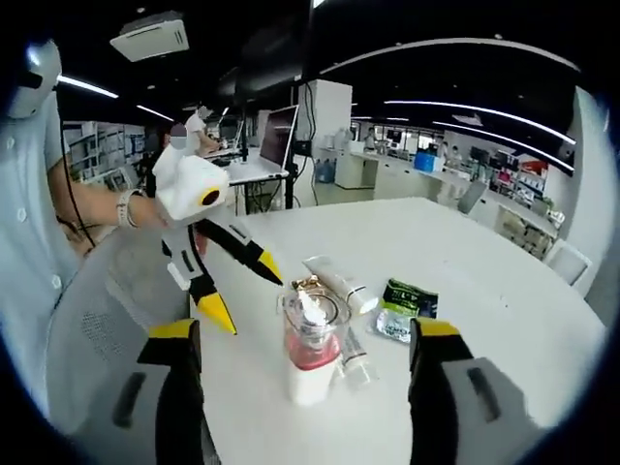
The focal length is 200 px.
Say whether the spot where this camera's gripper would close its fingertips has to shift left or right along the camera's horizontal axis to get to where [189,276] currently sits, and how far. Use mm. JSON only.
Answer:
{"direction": "left", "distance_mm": 130}

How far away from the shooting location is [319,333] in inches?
4.45

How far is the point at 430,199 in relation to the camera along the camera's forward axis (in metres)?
2.418

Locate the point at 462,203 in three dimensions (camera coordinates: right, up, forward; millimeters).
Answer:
(1534, 272, 1566)

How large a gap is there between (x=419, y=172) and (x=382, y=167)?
0.704 metres

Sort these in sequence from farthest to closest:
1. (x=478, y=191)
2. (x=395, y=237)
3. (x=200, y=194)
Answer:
(x=478, y=191) → (x=395, y=237) → (x=200, y=194)

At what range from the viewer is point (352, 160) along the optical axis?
3421mm

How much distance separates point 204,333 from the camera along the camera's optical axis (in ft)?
0.841

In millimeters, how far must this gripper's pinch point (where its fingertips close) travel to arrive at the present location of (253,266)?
133

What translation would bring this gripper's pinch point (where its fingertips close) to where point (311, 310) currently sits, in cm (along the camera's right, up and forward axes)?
(-0.8, 0.6, -0.6)

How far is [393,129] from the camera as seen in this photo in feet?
14.712

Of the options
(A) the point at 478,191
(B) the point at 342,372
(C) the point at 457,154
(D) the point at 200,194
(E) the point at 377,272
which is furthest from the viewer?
(C) the point at 457,154

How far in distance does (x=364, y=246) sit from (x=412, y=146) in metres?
5.081

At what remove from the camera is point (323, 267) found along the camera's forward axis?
40.9 centimetres

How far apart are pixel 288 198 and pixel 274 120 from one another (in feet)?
1.157

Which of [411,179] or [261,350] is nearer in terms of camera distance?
[261,350]

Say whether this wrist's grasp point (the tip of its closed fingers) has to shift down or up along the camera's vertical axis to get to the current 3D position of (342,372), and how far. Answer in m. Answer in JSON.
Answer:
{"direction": "down", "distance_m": 0.114}

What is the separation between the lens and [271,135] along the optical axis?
786mm

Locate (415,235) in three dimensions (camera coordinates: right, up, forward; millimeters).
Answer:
(346, -14, 588)

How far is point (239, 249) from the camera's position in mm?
233

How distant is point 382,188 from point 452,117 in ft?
11.712

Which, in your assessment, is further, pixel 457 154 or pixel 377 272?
pixel 457 154

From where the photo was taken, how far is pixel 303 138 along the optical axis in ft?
13.800

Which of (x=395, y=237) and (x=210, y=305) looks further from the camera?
(x=395, y=237)

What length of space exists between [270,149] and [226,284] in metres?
0.607

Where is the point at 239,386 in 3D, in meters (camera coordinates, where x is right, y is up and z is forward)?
(-0.083, -0.193, 0.190)

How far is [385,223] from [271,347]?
1.835 ft
